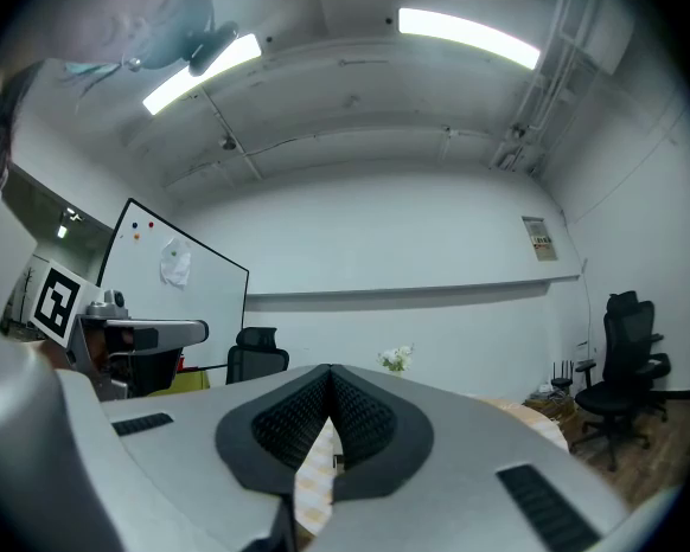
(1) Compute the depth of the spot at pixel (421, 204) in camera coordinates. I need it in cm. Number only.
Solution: 170.2
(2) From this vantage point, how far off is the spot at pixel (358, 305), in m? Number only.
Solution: 1.593
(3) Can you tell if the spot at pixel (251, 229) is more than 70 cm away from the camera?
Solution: Yep
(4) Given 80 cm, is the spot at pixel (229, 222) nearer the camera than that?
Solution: Nope
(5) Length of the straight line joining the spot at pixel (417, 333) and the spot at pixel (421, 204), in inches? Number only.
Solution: 49.8
